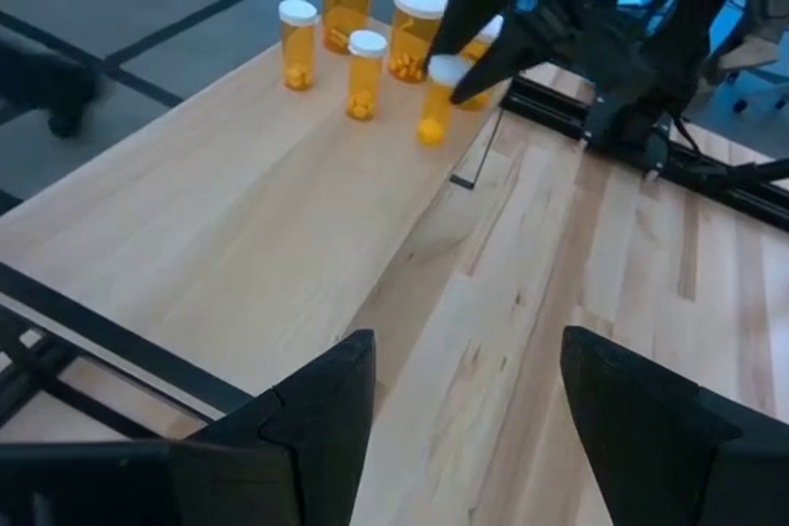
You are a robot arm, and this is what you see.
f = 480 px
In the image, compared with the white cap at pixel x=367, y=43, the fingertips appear lower.
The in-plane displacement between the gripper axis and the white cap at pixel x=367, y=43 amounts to 52 mm left and 91 mm up.
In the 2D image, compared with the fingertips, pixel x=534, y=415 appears lower.
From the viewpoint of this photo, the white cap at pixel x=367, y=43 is 329 mm away.
